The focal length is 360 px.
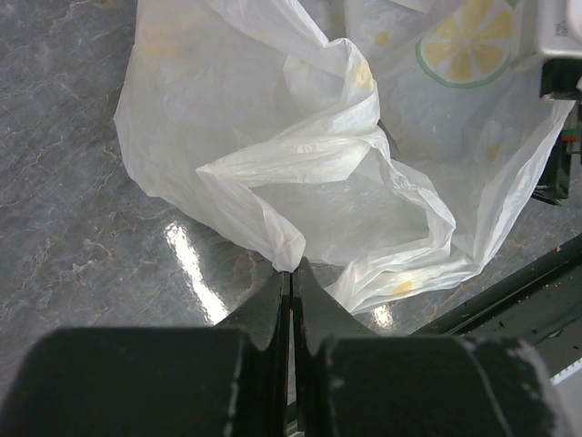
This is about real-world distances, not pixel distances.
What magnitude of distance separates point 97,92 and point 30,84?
0.179 ft

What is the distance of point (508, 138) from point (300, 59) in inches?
5.27

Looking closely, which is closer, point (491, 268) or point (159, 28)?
point (159, 28)

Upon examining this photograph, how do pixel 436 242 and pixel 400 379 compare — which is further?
pixel 436 242

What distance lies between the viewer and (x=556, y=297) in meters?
0.450

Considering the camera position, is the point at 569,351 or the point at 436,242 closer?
the point at 436,242

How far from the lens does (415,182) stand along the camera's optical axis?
0.175 metres

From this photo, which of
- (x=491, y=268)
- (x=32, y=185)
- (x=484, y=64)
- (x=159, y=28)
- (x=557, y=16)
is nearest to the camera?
(x=557, y=16)

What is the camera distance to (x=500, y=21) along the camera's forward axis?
0.710ft

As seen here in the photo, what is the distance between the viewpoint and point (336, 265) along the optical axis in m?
0.182

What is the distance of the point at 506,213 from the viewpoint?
19.5cm

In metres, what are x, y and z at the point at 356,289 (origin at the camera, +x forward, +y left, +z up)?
(0.169, -0.029, -0.033)

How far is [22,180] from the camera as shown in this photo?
0.315 metres

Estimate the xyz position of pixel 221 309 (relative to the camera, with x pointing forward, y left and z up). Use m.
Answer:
(0.359, 0.075, -0.091)

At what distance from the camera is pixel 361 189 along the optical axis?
0.590 feet

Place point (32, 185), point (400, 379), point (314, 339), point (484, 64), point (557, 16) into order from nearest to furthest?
point (400, 379), point (314, 339), point (557, 16), point (484, 64), point (32, 185)

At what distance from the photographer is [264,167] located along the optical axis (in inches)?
5.72

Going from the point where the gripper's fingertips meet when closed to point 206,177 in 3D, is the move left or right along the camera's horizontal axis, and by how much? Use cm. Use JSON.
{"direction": "left", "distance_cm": 3.3}

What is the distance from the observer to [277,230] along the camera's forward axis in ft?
0.420

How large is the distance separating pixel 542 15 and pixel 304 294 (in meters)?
0.174

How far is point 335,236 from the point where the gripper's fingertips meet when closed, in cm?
4.3

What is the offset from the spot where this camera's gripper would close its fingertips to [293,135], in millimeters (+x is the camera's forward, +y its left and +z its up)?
(2, 0, 54)

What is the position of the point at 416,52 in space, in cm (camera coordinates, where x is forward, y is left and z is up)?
(25.3, -8.6, 12.0)

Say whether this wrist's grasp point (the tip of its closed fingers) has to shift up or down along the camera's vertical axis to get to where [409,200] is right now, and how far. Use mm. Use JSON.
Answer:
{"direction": "up", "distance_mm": 28}

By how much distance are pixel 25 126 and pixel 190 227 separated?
16.8cm

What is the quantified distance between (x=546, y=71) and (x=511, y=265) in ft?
1.046

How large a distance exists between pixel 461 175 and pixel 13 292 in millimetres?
387
